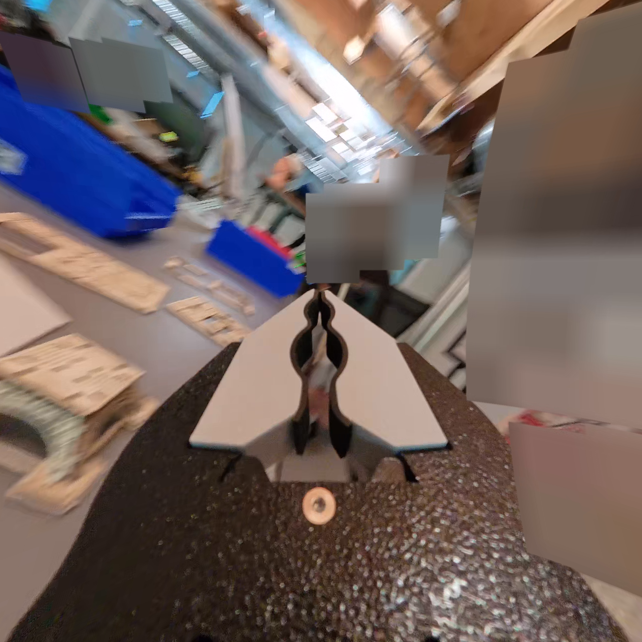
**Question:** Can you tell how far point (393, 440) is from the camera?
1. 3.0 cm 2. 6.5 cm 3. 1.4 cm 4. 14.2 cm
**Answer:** 2

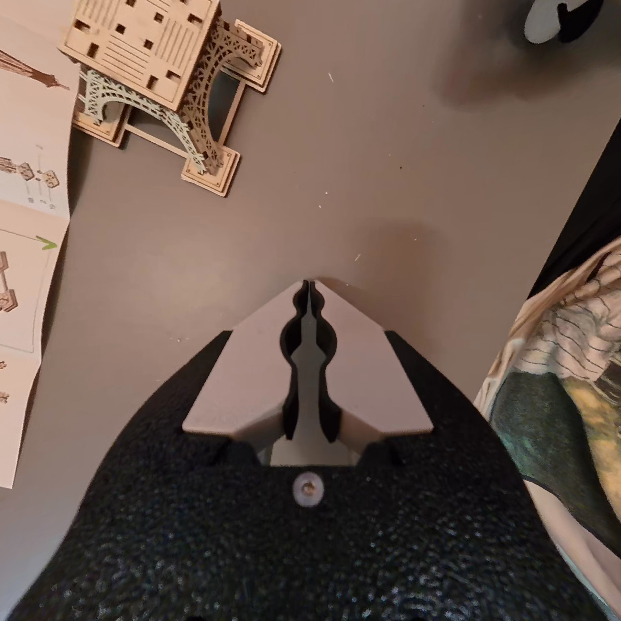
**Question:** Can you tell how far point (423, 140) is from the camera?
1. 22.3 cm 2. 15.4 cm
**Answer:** 2

